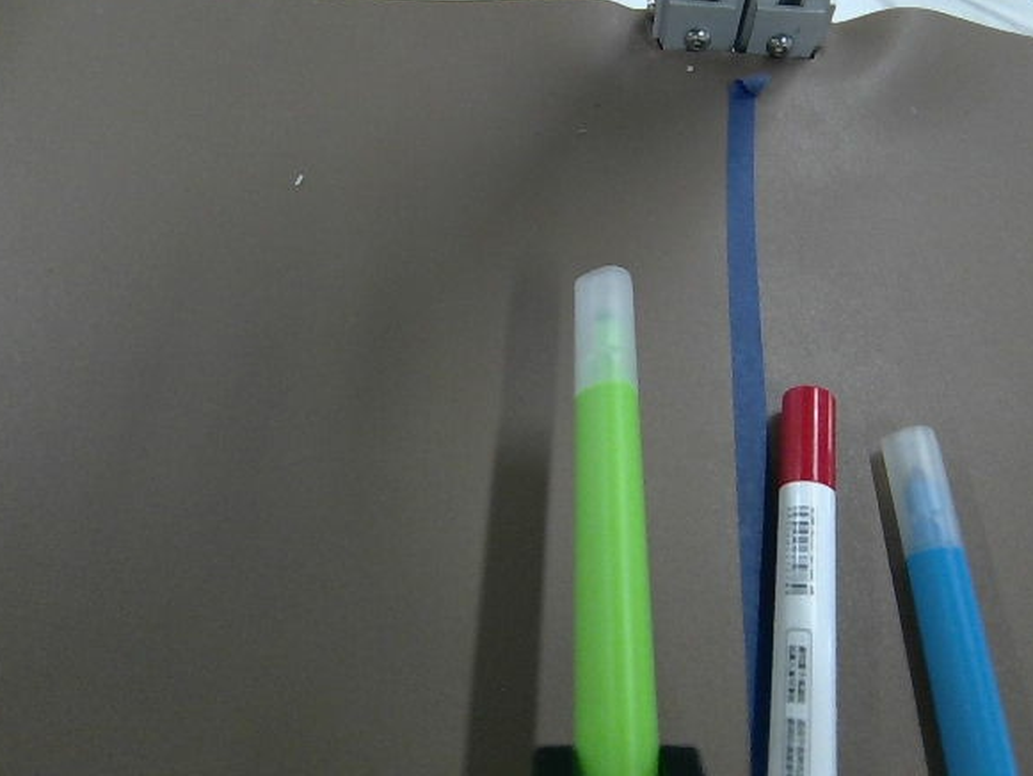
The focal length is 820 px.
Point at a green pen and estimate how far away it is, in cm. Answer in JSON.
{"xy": [617, 718], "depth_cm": 15.0}
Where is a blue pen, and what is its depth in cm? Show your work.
Location: (964, 687)
Edge pixels: (915, 611), (974, 598)
Size in the image = sqrt((974 - 915)^2 + (611 - 598)^2) = 60 px
Actual size ≈ 1.5 cm
Distance from the camera = focal length * actual size / size in the image = 820 * 1.5 / 60 = 20.5 cm
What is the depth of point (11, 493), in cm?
23.3
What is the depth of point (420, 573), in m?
0.22
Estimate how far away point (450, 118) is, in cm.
31.8
